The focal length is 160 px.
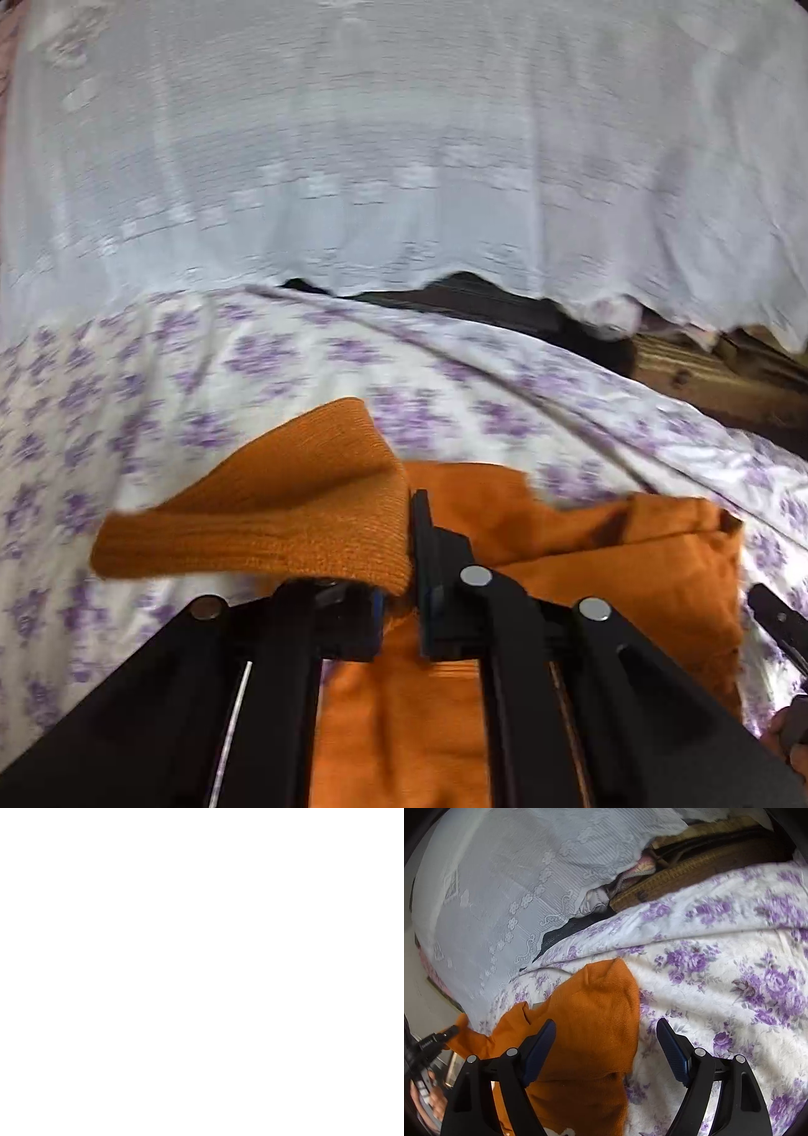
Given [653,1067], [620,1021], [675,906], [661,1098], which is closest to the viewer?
[661,1098]

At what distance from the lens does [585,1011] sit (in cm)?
17.3

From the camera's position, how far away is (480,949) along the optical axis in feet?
1.679

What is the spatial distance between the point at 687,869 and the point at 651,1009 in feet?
1.200

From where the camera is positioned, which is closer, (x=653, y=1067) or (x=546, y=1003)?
(x=653, y=1067)

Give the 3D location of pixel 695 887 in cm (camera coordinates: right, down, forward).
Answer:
(11.7, -12.1, 15.4)

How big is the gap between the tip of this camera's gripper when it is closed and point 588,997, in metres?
0.058

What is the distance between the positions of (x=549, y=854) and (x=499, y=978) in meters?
0.595

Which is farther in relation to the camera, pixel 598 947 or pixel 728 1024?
pixel 598 947

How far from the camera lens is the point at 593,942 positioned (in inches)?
9.14

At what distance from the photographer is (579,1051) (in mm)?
143

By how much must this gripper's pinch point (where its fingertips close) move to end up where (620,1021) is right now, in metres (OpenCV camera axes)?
(0.012, 0.002, 0.009)

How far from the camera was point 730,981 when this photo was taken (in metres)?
0.095

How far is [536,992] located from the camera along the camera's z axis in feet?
1.083

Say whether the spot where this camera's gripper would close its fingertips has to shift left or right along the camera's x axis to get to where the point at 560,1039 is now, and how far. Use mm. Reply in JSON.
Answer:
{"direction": "left", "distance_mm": 55}

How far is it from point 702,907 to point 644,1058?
16.2 centimetres

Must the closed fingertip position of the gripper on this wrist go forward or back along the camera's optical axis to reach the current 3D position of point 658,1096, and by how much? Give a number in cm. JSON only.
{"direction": "back", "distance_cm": 4.4}

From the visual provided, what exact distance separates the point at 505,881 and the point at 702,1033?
0.599m

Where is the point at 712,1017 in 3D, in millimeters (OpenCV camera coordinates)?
(81, 29, 96)

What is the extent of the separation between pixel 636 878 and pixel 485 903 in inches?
20.79

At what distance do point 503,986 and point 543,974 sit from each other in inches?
18.65

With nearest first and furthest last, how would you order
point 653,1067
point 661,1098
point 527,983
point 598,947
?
point 661,1098, point 653,1067, point 598,947, point 527,983

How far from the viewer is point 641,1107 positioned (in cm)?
8.6

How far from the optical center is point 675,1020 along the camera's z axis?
121 mm

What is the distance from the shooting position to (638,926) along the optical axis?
185 mm

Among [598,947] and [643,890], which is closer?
[598,947]

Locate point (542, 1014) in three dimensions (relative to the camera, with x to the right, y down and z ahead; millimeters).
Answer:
(-100, 53, 225)
